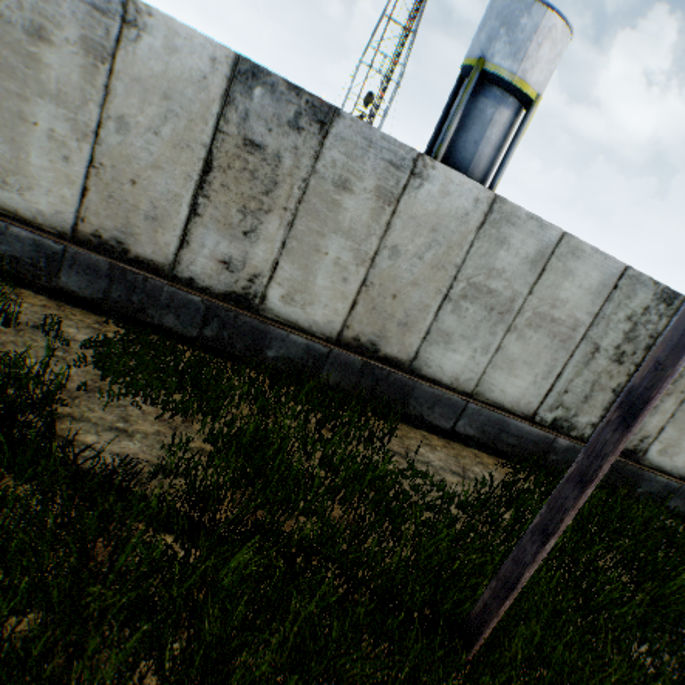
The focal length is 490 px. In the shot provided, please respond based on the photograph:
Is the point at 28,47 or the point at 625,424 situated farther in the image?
the point at 28,47

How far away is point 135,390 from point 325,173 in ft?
11.8

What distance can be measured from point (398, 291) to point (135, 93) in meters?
4.04

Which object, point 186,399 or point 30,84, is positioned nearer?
point 186,399

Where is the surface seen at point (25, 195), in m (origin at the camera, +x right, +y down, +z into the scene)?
(-3.88, -1.80, 6.78)

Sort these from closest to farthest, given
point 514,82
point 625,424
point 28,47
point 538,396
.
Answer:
point 625,424 → point 28,47 → point 538,396 → point 514,82

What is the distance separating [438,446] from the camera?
25.8 feet

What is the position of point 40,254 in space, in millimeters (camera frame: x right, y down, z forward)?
(-3850, -1111, 6994)

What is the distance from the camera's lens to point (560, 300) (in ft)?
24.4

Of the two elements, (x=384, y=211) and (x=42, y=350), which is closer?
(x=42, y=350)

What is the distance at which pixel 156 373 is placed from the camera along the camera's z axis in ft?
20.6

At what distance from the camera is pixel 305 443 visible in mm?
5871

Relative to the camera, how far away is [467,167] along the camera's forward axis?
2371cm

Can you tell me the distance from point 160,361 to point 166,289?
4.11 ft

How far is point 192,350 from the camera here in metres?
7.36

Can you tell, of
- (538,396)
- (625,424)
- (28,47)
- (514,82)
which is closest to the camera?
(625,424)

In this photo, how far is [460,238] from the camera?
7.08 metres

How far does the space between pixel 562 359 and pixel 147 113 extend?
267 inches

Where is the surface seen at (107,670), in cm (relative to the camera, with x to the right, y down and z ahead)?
(-124, 176, 270)

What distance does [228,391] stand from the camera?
647 cm

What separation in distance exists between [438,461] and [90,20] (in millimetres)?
6991

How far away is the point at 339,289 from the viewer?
7294 millimetres

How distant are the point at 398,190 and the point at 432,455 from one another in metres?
3.91
